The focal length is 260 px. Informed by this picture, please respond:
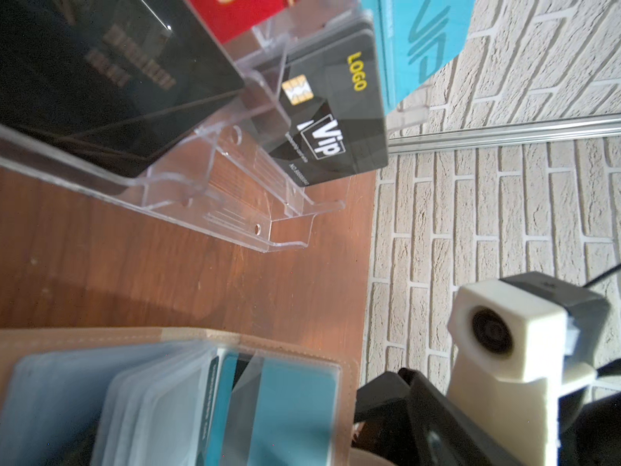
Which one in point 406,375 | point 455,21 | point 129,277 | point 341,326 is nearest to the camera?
point 129,277

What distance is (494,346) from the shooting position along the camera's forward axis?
4.76 inches

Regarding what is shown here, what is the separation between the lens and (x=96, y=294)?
76 mm

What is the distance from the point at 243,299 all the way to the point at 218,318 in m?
0.025

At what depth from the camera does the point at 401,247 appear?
74.6 centimetres

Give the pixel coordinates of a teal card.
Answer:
(294,407)

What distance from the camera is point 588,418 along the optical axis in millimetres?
160

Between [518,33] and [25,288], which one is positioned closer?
[25,288]

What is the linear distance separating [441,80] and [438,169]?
0.231m

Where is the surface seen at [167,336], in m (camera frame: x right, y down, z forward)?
(-0.061, 0.041, 0.102)

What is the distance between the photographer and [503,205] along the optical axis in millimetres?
697

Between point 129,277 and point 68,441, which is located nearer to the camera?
point 68,441

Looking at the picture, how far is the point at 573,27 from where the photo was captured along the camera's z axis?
487 mm

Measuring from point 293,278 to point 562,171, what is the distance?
0.760 meters

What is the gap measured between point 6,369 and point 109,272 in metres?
0.032

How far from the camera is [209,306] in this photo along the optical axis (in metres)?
0.128

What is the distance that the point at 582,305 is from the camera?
10.8 cm

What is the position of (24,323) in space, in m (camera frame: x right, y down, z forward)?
(-0.076, 0.022, 0.060)
